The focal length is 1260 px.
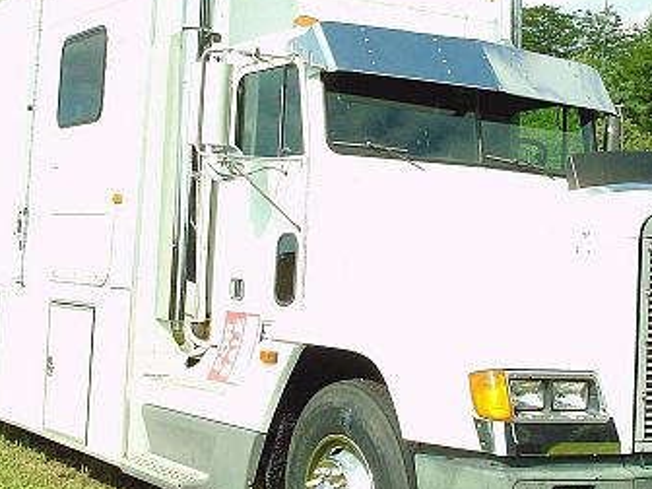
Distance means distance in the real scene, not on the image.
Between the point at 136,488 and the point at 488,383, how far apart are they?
3.79m

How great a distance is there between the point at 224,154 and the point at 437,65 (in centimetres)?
118

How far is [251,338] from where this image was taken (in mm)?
6409

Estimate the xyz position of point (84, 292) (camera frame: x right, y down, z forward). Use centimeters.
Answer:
(-147, 29, 763)

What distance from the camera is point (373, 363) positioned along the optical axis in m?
5.56

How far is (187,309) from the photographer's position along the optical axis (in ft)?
22.9

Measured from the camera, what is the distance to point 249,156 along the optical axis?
6.48 m

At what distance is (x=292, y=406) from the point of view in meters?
6.19

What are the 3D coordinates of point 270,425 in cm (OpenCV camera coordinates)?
(-27, 89, 621)

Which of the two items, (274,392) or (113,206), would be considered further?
(113,206)

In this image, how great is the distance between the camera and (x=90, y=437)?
744cm

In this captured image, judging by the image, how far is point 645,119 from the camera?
4975 cm

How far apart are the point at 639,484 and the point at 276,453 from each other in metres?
1.94

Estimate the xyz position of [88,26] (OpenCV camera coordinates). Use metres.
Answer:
(-1.49, -1.37, 7.83)

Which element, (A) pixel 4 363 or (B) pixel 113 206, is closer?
(B) pixel 113 206

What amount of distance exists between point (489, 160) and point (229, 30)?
1.77 meters

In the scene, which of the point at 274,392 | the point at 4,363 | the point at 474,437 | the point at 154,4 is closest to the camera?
the point at 474,437

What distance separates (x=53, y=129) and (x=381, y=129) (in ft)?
9.49

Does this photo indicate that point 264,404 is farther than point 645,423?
Yes

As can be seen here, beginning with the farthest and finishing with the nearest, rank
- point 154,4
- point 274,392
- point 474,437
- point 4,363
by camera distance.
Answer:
point 4,363
point 154,4
point 274,392
point 474,437

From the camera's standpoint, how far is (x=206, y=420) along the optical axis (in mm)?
6509

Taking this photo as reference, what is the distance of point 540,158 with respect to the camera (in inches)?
263

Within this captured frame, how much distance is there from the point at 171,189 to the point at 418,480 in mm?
2691
